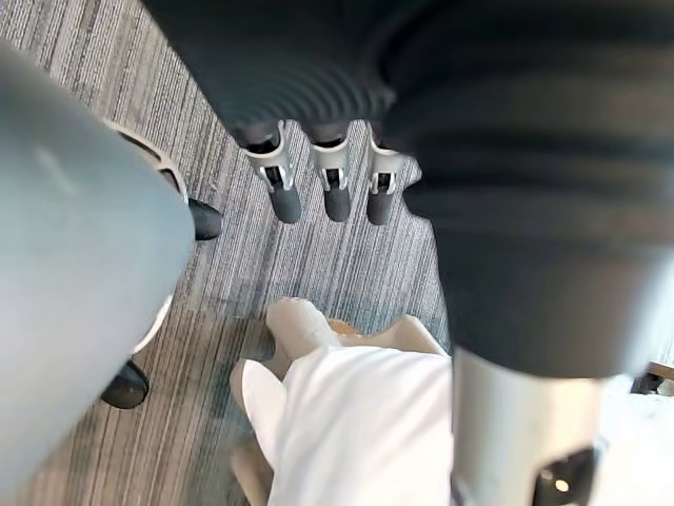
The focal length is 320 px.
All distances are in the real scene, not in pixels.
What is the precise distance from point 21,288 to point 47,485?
720 mm

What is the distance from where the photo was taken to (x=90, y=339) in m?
0.09

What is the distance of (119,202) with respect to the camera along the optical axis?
9.3 cm

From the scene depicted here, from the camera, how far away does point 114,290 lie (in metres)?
0.09

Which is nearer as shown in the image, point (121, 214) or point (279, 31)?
point (279, 31)

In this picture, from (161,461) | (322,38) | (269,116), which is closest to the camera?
(322,38)

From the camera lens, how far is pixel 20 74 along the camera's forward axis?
0.08 metres

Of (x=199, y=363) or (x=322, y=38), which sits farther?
(x=199, y=363)

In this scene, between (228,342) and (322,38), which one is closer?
(322,38)

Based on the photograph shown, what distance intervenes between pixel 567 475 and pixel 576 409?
1.6 centimetres

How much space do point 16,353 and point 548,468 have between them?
4.60 inches

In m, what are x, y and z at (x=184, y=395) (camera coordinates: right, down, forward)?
(-0.295, 0.243, 0.584)

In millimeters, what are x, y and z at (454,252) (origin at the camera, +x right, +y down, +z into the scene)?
(22, -2, 63)

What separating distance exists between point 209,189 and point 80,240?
20.96 inches

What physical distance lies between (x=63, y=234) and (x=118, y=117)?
571 millimetres

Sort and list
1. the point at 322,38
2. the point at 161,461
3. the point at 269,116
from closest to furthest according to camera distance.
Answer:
the point at 322,38, the point at 269,116, the point at 161,461

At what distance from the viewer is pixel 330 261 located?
0.66 meters

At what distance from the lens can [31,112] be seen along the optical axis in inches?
2.98

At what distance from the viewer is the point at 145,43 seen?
0.52 meters

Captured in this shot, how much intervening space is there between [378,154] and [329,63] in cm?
6.7

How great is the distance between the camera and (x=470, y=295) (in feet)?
0.21

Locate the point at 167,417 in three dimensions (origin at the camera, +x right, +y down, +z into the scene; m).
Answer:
(-0.322, 0.280, 0.577)

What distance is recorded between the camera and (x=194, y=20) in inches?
2.44
